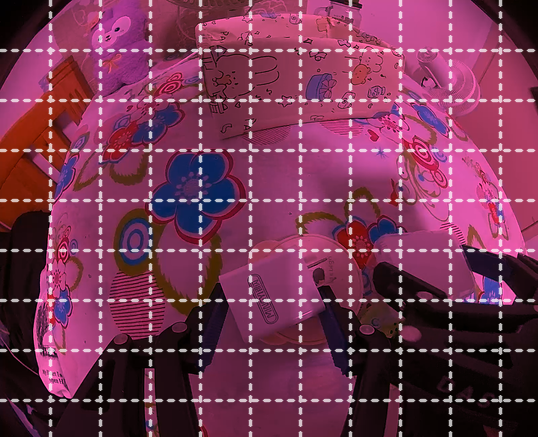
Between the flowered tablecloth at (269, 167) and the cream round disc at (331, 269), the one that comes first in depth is the cream round disc.
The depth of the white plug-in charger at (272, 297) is 10 centimeters.
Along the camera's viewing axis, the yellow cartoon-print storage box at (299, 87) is 14 centimeters out.
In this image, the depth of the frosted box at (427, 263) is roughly 10 centimeters.
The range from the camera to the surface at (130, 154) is 18 centimeters.
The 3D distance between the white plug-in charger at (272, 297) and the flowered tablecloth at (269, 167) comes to 11 centimeters.
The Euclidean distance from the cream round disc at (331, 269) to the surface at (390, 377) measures 9 centimeters.
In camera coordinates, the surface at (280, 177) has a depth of 17 centimeters.
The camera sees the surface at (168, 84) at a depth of 23 centimeters.
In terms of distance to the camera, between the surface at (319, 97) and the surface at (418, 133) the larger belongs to the surface at (418, 133).
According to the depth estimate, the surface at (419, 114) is 22 centimeters from the camera.
